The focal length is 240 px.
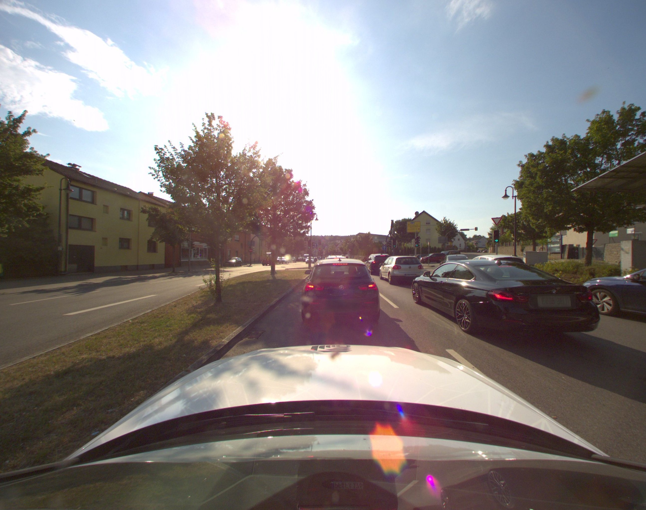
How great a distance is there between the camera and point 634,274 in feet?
17.0

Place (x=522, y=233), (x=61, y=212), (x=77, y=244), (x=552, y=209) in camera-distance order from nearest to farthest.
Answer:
1. (x=552, y=209)
2. (x=61, y=212)
3. (x=77, y=244)
4. (x=522, y=233)

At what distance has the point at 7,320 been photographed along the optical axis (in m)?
6.00

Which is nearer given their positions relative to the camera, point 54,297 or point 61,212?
point 54,297

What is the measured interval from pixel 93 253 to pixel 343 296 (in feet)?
80.3

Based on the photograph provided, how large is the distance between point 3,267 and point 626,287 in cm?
2738

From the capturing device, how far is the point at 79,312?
6755 millimetres

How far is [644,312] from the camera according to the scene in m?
5.09

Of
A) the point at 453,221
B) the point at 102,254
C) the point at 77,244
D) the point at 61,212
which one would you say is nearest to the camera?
the point at 61,212

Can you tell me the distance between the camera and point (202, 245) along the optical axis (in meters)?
36.5

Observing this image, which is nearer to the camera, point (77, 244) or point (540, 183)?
point (540, 183)

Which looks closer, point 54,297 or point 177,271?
point 54,297

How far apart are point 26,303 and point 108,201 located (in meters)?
16.4

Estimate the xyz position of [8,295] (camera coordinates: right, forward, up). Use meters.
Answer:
(-13.73, 10.41, -1.77)

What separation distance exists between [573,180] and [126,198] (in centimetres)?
3501

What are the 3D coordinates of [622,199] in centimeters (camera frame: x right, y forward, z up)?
(1408, 1155, 257)

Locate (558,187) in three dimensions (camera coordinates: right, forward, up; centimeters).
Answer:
(1296, 1358, 366)

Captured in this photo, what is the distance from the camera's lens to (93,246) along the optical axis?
1963 cm

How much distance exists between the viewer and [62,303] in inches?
322

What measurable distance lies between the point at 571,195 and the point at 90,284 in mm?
27138

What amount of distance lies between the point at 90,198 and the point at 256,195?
21873 millimetres

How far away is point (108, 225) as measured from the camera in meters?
20.9

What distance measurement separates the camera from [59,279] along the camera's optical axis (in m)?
16.1
